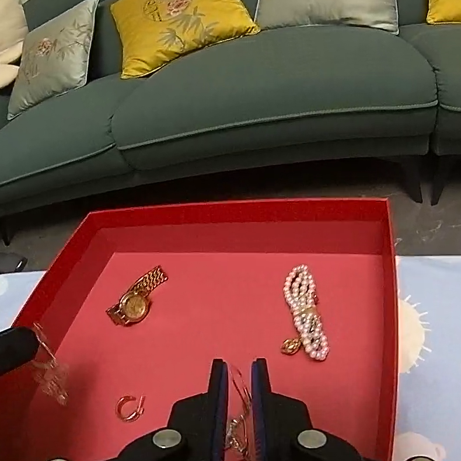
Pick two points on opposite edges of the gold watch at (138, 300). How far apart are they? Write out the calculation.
True size ≈ 5.5 cm
Edges: (115, 323), (166, 274)
Apparent size = √((166 - 115)² + (323 - 274)²) = 71 px
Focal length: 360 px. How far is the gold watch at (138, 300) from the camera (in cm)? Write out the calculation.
Depth = focal length × true size / apparent size = 360 × 5.5 / 71 = 27.9 cm
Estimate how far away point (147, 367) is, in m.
0.228
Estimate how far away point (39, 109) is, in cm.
96.3
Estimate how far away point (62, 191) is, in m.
0.893
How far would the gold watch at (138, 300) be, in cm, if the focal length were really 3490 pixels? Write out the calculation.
Depth = focal length × true size / apparent size = 3490 × 5.5 / 71 = 270.4 cm
